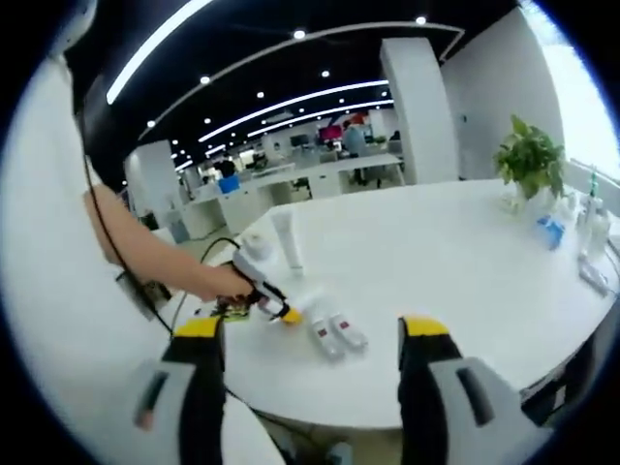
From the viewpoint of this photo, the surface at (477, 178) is 2372 millimetres away.
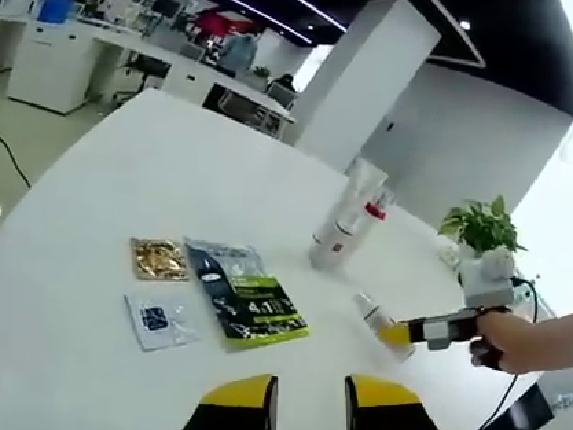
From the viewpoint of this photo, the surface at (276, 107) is 2693 millimetres away.
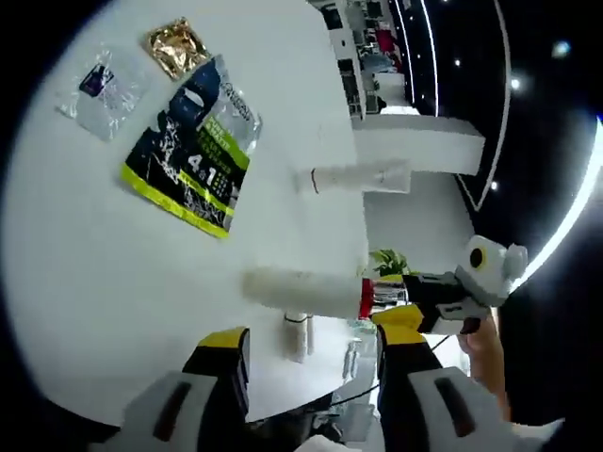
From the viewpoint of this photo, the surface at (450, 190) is 2949 millimetres away.
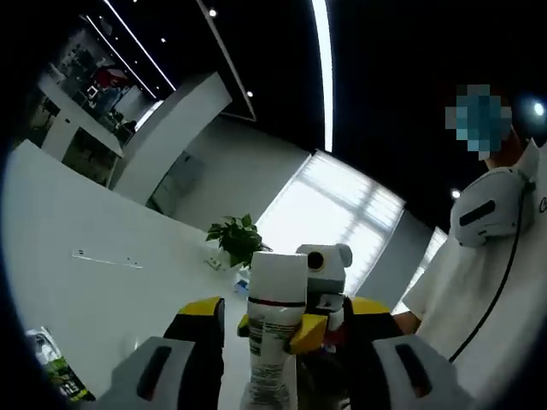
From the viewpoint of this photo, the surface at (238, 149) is 3034 millimetres away.
